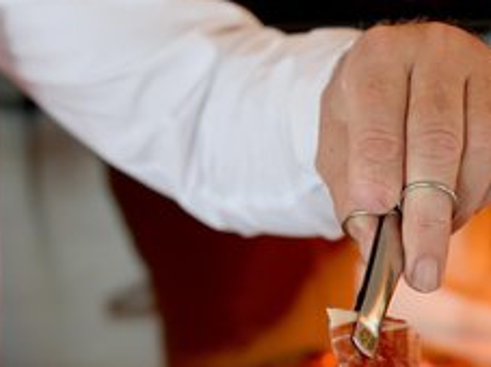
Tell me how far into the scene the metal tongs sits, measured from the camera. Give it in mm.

1197 millimetres

